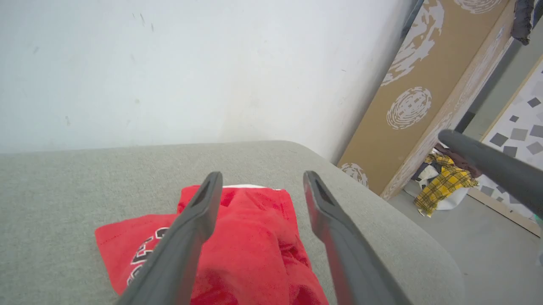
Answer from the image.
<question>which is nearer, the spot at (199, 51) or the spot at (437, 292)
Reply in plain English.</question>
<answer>the spot at (437, 292)</answer>
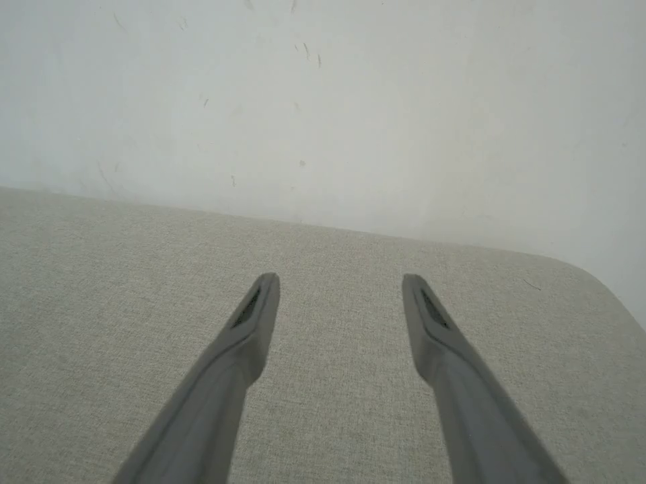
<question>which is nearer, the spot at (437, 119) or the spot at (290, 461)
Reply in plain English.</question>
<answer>the spot at (290, 461)</answer>
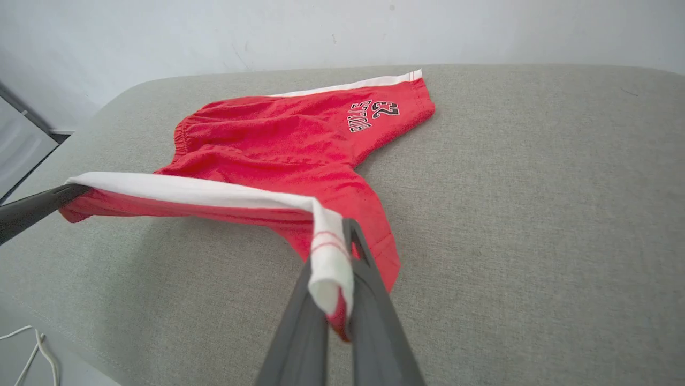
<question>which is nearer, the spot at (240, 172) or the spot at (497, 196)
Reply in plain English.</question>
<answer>the spot at (497, 196)</answer>
